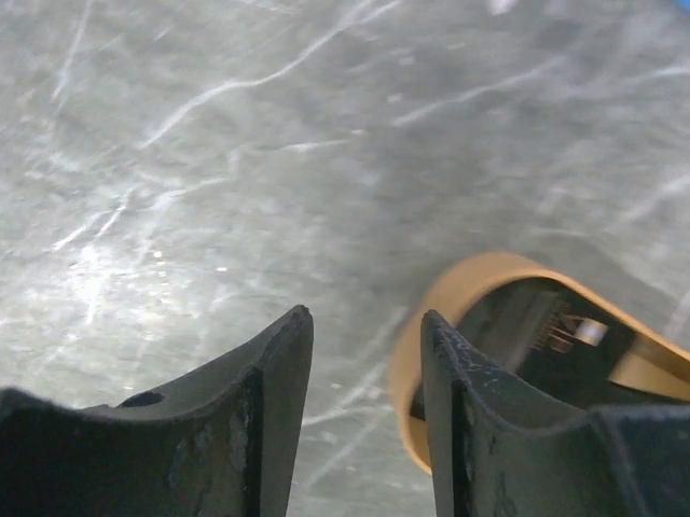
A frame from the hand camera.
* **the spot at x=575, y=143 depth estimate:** 211mm.
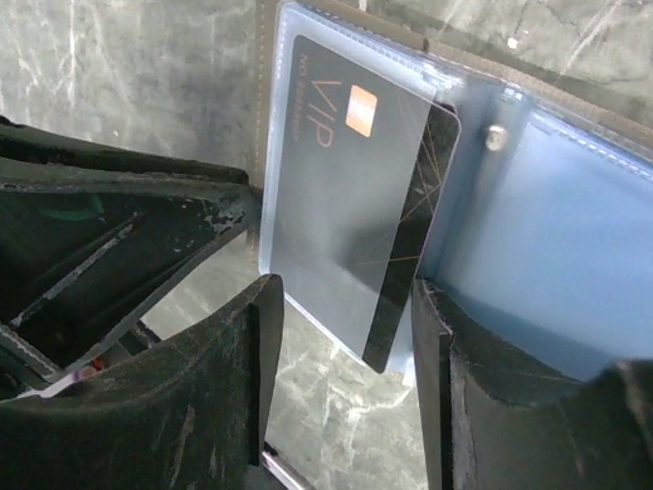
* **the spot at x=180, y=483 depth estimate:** 75mm.
